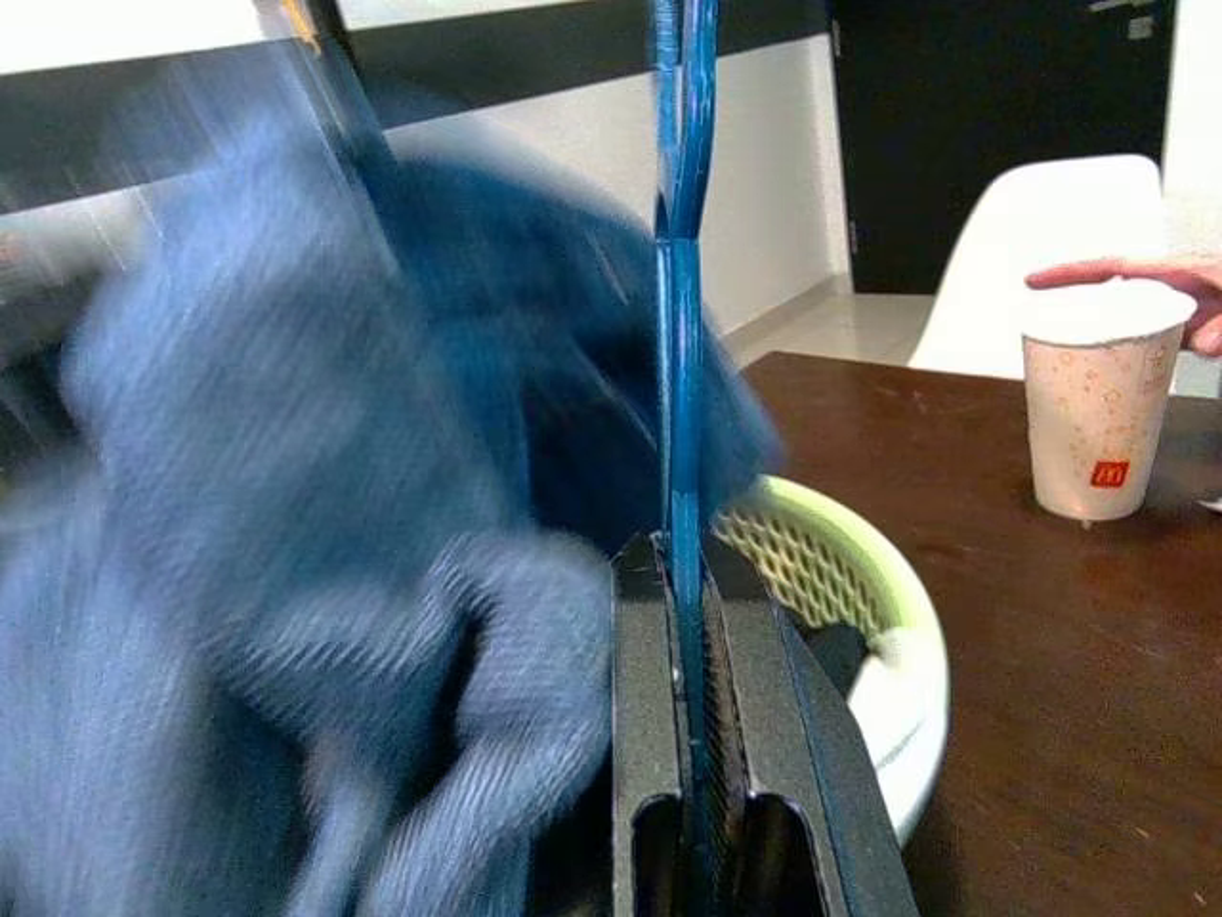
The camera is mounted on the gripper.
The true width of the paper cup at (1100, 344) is 7.7 centimetres.
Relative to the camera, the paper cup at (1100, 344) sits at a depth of 41.7 centimetres.
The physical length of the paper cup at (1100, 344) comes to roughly 14.3 centimetres.
